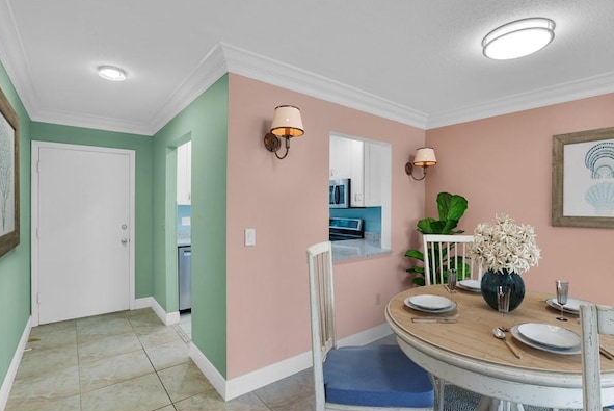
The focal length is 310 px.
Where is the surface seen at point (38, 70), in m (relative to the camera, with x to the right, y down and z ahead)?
(-2.02, -1.02, 2.33)

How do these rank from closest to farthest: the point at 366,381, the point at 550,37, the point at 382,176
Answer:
1. the point at 366,381
2. the point at 550,37
3. the point at 382,176

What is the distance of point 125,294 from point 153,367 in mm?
1678

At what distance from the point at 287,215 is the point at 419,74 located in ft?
5.00

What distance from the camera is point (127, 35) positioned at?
1863 millimetres

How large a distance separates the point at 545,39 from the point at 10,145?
11.5 feet

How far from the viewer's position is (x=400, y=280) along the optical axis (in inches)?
133

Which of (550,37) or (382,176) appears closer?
(550,37)

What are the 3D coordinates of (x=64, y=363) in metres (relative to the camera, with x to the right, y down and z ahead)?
(-1.99, 1.30, 2.53)

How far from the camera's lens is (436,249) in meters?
3.12

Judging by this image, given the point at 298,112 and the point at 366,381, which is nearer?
the point at 366,381

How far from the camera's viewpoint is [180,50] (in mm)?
2040

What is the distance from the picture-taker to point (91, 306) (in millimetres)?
3607

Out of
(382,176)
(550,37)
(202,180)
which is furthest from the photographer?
(382,176)

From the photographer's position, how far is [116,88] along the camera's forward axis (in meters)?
2.68

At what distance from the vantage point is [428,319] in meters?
1.40

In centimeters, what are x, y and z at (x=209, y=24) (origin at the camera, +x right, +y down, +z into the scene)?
(-55, -103, 176)

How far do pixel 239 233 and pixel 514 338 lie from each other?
5.30 ft

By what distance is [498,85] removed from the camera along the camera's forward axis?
2657 millimetres

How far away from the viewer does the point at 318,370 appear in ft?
4.48

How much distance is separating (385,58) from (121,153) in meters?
3.23

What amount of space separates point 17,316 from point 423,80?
3.87 m
